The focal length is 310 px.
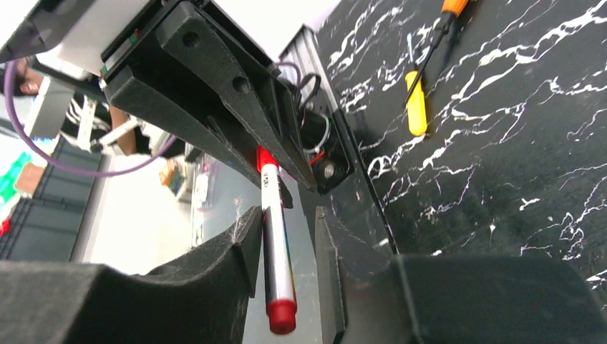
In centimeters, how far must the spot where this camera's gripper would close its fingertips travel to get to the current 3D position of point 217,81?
7.9

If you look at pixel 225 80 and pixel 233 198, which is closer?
pixel 225 80

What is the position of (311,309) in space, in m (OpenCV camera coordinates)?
(0.010, 0.181, 0.416)

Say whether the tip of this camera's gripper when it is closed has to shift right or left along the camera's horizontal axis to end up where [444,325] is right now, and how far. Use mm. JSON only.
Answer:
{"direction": "right", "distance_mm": 22}

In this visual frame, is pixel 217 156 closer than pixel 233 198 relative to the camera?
Yes

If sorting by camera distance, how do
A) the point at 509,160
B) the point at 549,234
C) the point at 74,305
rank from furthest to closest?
the point at 509,160, the point at 549,234, the point at 74,305

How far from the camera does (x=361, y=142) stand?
0.438m

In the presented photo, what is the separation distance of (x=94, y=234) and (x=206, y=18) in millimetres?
2403

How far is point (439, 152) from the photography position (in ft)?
1.105

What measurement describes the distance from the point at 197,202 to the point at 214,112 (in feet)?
2.498

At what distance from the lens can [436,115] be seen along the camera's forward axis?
354mm

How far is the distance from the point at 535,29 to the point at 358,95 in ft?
0.742

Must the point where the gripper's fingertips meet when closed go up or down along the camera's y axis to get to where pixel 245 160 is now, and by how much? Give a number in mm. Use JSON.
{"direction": "up", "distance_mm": 26}

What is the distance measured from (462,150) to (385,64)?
191 mm

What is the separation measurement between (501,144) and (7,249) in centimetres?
239.5

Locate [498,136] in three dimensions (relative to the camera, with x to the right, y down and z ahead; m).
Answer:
(0.185, -0.037, 0.292)

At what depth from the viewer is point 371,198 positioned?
39.9 cm

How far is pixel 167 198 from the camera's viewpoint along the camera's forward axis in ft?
8.526

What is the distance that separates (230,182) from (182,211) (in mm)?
2049

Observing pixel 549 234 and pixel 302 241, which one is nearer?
pixel 549 234

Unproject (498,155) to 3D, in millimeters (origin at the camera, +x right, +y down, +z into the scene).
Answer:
(182, -19, 287)

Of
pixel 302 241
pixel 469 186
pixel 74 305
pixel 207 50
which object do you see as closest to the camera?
pixel 74 305

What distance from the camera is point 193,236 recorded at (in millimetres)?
858

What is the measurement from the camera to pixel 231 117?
0.201 m

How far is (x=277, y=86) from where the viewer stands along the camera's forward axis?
0.704 ft

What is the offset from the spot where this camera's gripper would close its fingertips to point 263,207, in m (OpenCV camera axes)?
(-0.012, -0.002, 0.002)

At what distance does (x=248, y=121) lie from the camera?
0.177 meters
